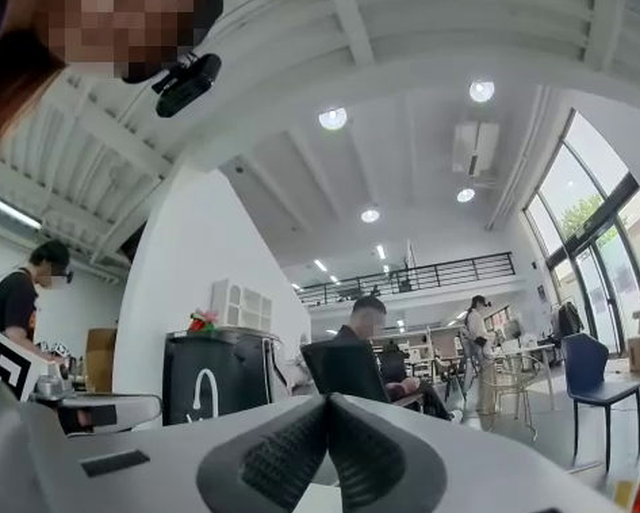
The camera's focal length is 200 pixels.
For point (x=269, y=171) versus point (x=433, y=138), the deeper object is point (x=269, y=171).
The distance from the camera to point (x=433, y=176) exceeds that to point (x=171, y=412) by 4.80m.
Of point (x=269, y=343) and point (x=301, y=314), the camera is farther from point (x=301, y=314).
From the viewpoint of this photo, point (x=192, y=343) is 0.98m away.
